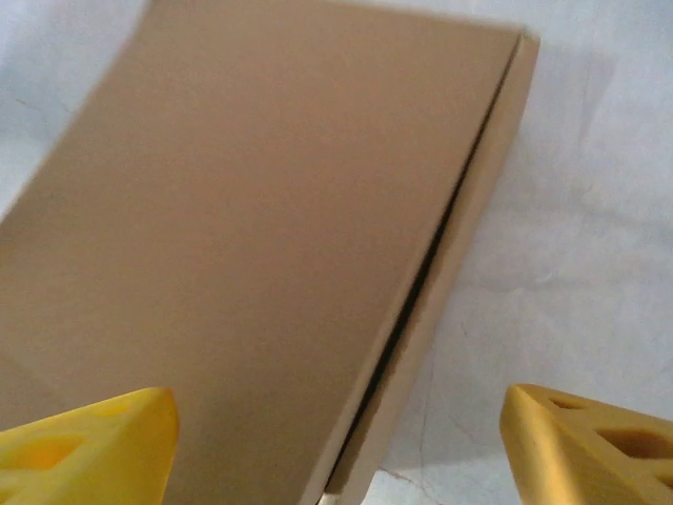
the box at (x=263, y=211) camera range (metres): 0.12
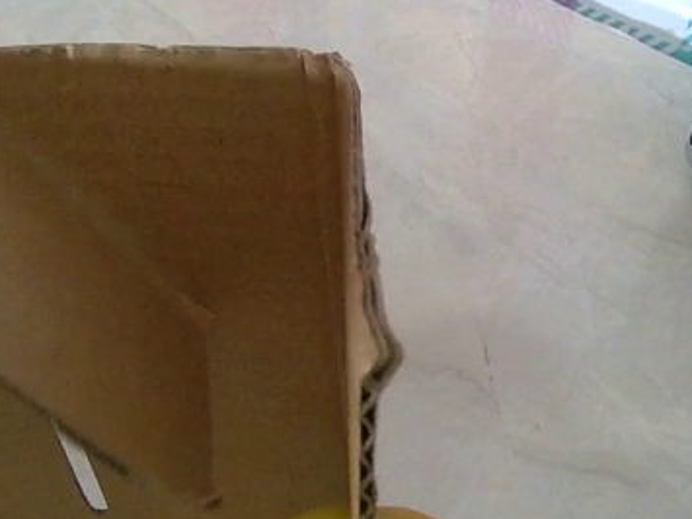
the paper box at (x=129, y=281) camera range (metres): 0.11
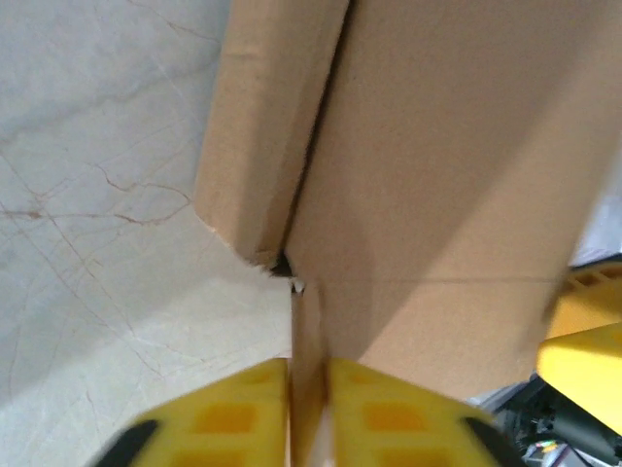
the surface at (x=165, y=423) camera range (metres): 0.06
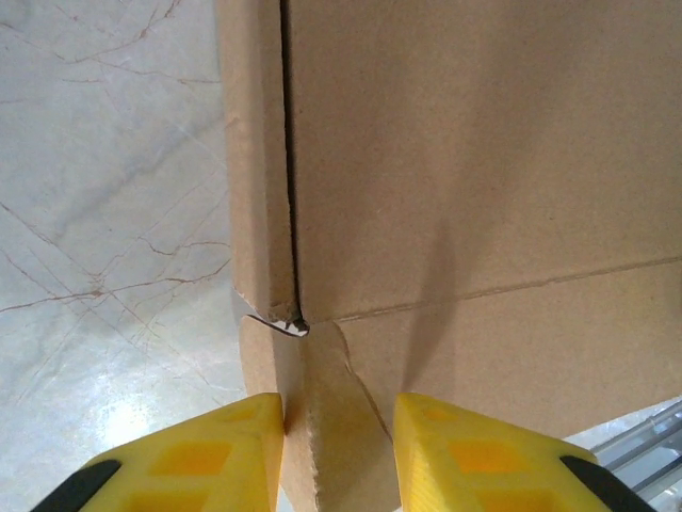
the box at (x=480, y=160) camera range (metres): 0.10
